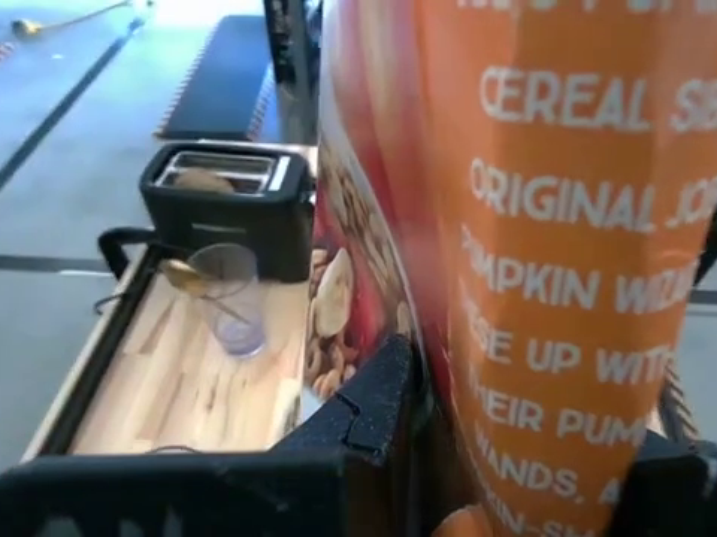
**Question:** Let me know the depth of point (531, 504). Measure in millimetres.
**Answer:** 58 millimetres

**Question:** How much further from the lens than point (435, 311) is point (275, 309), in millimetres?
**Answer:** 641 millimetres

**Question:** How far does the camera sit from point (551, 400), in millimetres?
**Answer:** 53 millimetres

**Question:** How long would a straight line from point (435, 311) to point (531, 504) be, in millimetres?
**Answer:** 36 millimetres

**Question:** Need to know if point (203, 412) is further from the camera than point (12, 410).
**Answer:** No

